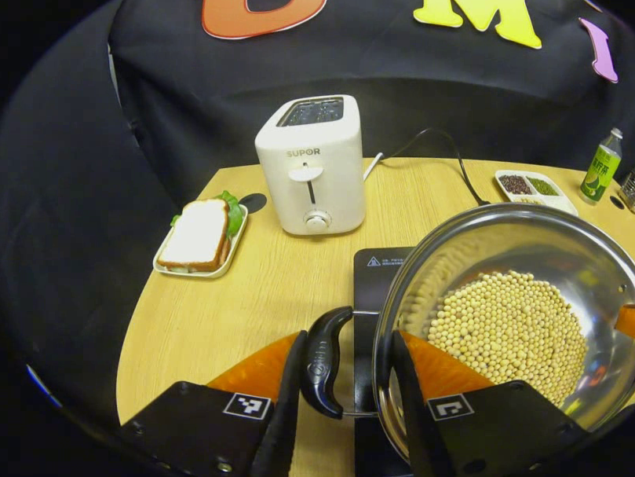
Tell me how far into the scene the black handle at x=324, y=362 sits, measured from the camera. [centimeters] 11.9
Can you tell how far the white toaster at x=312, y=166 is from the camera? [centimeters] 26.1
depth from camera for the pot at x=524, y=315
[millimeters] 160
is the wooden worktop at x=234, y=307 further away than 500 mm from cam no
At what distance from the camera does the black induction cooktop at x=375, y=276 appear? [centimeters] 24.2
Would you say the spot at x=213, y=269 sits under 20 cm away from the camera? no
